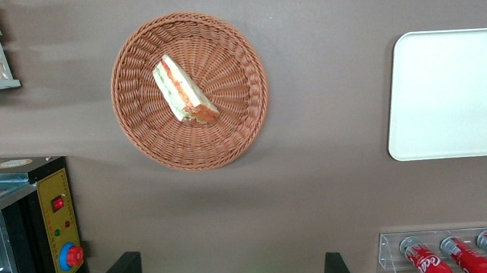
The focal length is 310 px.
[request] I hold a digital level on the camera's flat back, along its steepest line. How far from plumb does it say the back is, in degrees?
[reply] 79 degrees
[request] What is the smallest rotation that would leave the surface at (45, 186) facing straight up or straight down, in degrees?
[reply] 89 degrees
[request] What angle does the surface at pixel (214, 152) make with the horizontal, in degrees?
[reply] 50 degrees
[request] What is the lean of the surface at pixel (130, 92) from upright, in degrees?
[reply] 33 degrees
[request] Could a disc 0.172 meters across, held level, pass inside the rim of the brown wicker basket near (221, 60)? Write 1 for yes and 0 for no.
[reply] 1
